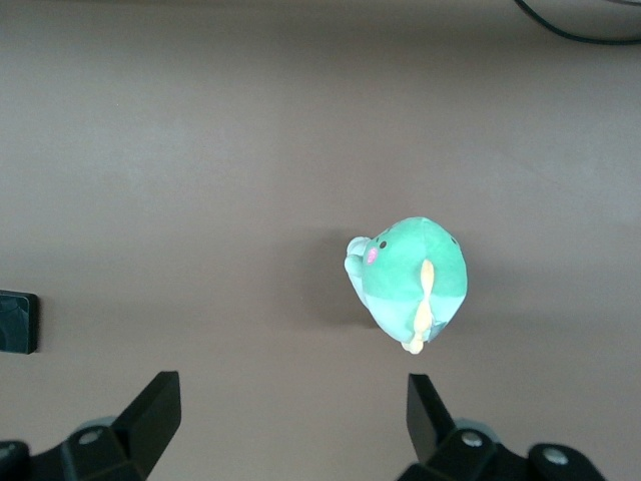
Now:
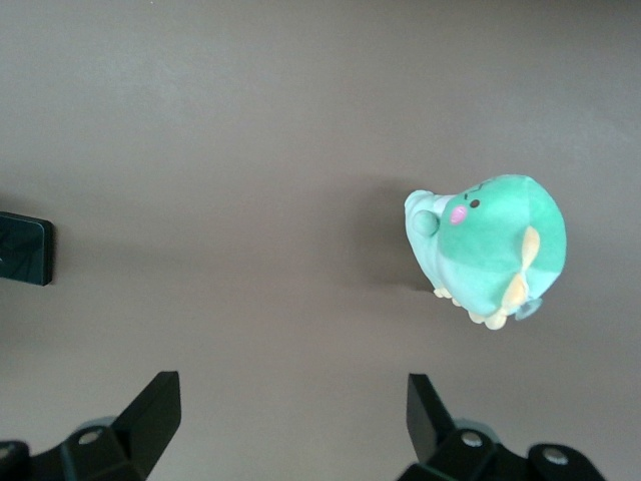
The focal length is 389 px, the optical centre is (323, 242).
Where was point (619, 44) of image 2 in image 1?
[508, 100]
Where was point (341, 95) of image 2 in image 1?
[280, 163]
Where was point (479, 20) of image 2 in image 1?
[388, 92]
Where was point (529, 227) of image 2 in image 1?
[425, 260]
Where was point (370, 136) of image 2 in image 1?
[309, 195]
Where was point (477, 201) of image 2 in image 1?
[384, 243]
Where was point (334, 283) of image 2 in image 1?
[292, 328]
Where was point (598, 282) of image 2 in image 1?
[535, 305]
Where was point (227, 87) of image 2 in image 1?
[184, 165]
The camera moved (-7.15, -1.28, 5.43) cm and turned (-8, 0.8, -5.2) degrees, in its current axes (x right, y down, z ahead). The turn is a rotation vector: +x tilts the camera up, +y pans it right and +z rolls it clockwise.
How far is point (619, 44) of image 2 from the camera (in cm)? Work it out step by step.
Match in image 1: (508, 100)
Lens distortion: small
With the camera's turn undone = (508, 100) rotated by (8, -0.8, 5.2) degrees = (528, 55)
Shift in x = 528 - 619 = -91 px
Pixels from centre = 528 - 323 = 205 px
Depth = (focal length * move right - pixels from centre * move ahead) / shift = (389 * (-7.15) - 205 * 5.43) / (-91) = (-2781.35 - 1113.15) / (-91) = -3894.5 / (-91) = 42.8 cm
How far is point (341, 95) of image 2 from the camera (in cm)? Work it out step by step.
Match in image 1: (280, 163)
Lens distortion: small
With the camera's turn undone = (280, 163) rotated by (8, -0.8, 5.2) degrees = (283, 100)
Shift in x = 283 - 341 = -58 px
Pixels from centre = 283 - 323 = -40 px
Depth = (focal length * move right - pixels from centre * move ahead) / shift = (389 * (-7.15) - (-40) * 5.43) / (-58) = (-2781.35 - (-217.2)) / (-58) = -2564.15 / (-58) = 44.2 cm
